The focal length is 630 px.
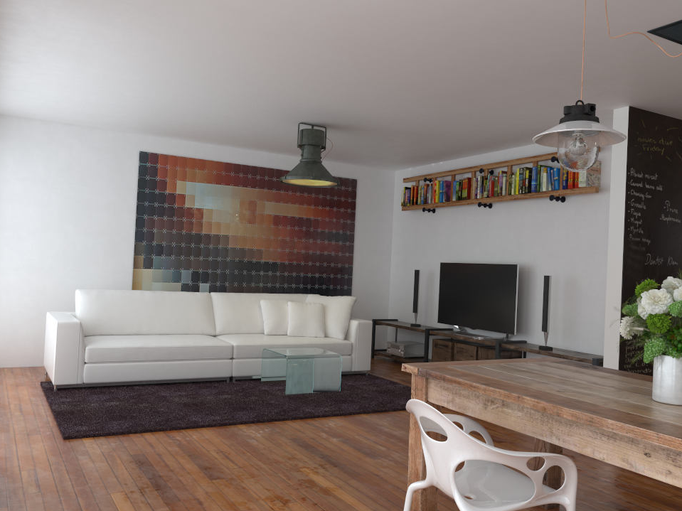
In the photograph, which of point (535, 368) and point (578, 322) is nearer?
point (535, 368)

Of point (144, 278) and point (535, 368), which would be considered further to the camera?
point (144, 278)

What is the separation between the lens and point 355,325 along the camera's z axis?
6.64 meters

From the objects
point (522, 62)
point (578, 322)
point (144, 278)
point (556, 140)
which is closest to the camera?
point (556, 140)

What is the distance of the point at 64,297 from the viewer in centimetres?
657

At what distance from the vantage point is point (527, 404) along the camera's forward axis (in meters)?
2.18

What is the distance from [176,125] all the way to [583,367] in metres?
4.76

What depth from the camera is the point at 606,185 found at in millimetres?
5610

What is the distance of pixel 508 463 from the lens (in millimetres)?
2031

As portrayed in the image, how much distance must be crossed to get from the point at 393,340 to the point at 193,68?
4.97 metres

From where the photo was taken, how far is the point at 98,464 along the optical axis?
3.51 m

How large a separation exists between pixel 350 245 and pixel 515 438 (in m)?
4.19

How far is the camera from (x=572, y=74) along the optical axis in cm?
417

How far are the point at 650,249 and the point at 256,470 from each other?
3.49m

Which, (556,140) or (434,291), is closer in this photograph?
(556,140)

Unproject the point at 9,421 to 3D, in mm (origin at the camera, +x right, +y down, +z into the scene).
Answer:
(-2247, 1129, 4303)

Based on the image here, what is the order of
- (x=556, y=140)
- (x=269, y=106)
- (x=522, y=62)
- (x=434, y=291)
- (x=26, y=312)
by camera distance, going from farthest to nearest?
(x=434, y=291)
(x=26, y=312)
(x=269, y=106)
(x=522, y=62)
(x=556, y=140)

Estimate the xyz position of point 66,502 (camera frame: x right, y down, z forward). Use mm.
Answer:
(-1275, 1150, 2944)

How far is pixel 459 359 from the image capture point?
266 inches

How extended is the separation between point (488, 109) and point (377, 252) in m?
3.57

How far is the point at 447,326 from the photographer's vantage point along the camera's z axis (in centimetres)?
745

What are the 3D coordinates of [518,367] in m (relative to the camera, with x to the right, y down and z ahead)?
(0.82, 0.52, 2.90)

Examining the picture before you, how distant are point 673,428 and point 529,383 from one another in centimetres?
70
